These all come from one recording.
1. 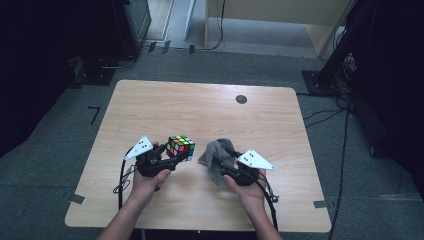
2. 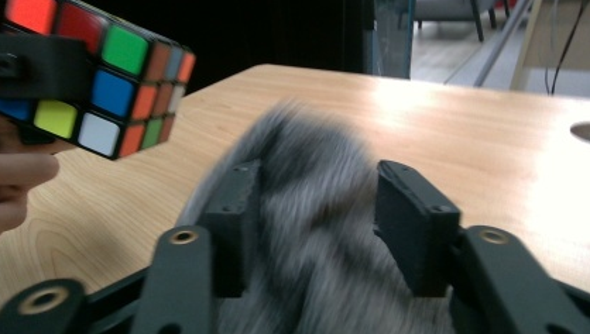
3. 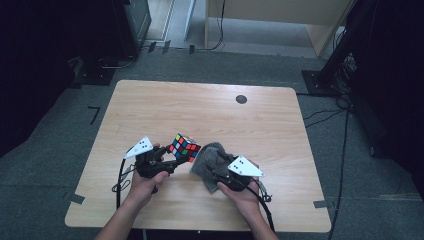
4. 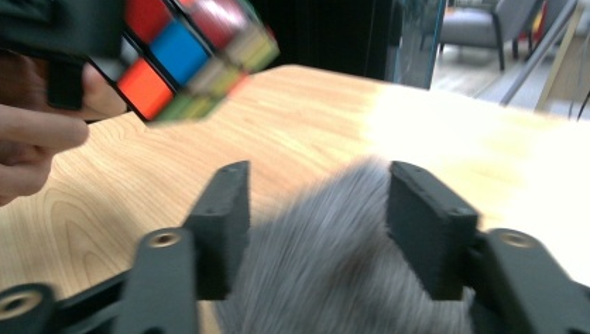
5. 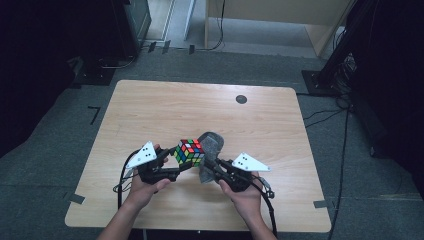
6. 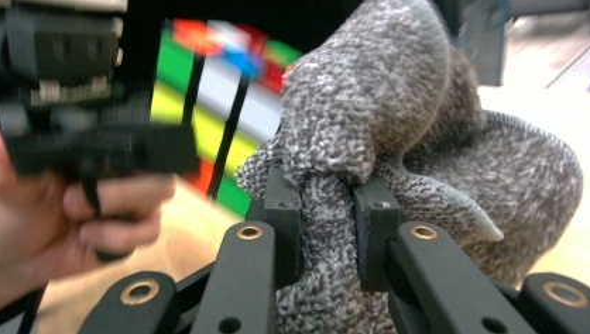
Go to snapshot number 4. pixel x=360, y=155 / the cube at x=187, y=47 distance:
23.9 centimetres
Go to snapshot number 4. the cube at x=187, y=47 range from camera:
10.4 centimetres
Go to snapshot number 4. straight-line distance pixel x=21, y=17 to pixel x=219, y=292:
10.2 centimetres
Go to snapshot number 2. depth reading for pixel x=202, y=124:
43.7 centimetres
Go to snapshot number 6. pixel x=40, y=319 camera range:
27.7 centimetres
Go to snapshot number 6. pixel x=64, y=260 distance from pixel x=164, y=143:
14.8 centimetres
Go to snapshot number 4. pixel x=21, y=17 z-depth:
9.3 centimetres
